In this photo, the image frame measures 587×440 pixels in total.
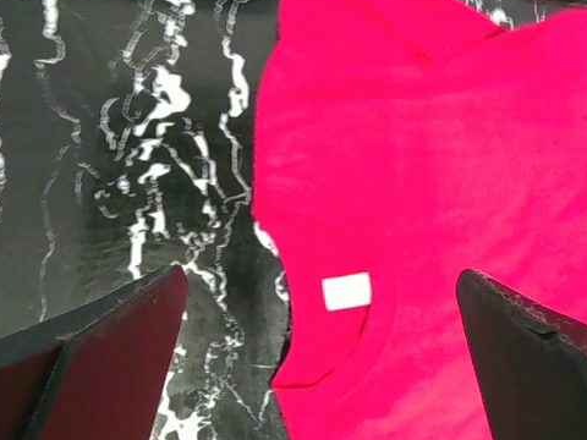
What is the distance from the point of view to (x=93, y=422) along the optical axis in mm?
97

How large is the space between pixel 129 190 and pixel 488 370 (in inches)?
12.00

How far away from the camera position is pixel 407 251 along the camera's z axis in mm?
383

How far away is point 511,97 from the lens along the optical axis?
415 millimetres

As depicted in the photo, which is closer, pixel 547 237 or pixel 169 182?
pixel 169 182

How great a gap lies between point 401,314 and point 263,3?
0.922 ft

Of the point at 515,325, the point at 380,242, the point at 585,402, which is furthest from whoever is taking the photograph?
the point at 380,242

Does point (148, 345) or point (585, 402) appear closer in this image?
point (585, 402)

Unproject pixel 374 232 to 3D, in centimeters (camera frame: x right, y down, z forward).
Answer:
(6.6, 1.0, 38.1)

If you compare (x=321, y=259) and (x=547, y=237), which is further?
(x=547, y=237)

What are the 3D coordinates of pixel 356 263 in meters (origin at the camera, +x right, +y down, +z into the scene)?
(0.050, 0.034, 0.376)

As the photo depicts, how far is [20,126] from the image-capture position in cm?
36.0

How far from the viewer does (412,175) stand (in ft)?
1.29

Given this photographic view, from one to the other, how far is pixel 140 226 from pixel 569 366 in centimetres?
32.5

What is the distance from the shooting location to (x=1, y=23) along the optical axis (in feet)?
1.21

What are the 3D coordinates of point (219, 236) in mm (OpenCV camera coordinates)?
(-56, 13, 367)

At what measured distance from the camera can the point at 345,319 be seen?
367 millimetres

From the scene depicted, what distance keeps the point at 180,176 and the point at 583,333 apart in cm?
32.0

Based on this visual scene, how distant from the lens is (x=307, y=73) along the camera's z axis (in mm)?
393

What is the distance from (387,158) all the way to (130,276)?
0.722ft

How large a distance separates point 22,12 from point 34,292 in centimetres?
21.1

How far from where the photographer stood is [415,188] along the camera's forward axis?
15.40 inches

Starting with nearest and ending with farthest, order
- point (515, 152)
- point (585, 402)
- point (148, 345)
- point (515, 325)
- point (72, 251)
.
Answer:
point (585, 402), point (515, 325), point (148, 345), point (72, 251), point (515, 152)
